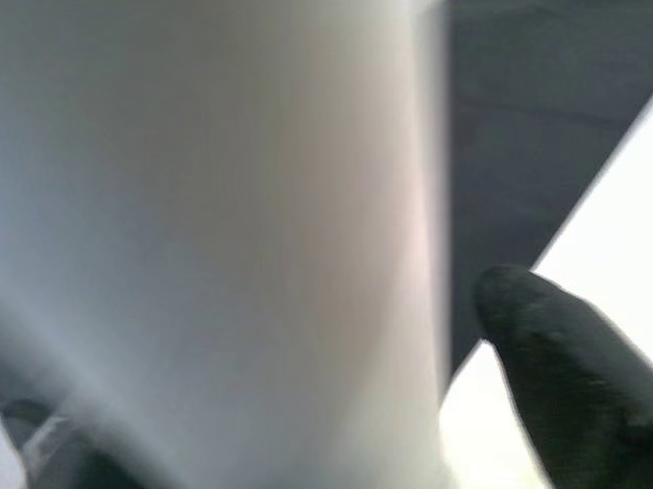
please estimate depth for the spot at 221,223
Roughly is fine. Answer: 2 in
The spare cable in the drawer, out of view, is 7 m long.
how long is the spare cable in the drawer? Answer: The spare cable is 7 m long.
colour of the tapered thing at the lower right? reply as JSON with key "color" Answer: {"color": "black"}
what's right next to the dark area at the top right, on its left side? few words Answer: a big blurry grey surface
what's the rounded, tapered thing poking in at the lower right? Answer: It looks like one of the gripper's fingers.
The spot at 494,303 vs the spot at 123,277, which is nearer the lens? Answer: the spot at 123,277
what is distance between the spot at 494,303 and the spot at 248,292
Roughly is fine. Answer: 2 in
